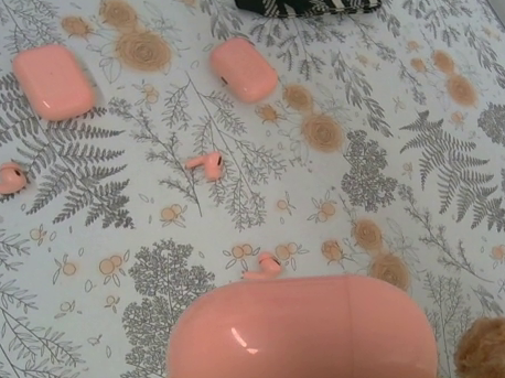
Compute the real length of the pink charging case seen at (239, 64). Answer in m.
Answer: My estimate is 0.060 meters.
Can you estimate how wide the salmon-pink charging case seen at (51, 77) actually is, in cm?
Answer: It measures about 4.4 centimeters.
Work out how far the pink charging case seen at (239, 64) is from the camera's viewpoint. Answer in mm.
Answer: Roughly 382 millimeters.
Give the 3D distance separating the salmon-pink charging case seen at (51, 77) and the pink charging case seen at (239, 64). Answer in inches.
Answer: About 5.9 inches apart.
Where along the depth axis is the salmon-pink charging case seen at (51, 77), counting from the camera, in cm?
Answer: Roughly 32.2 centimeters.
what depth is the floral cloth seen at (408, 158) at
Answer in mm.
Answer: Roughly 436 millimeters from the viewpoint.
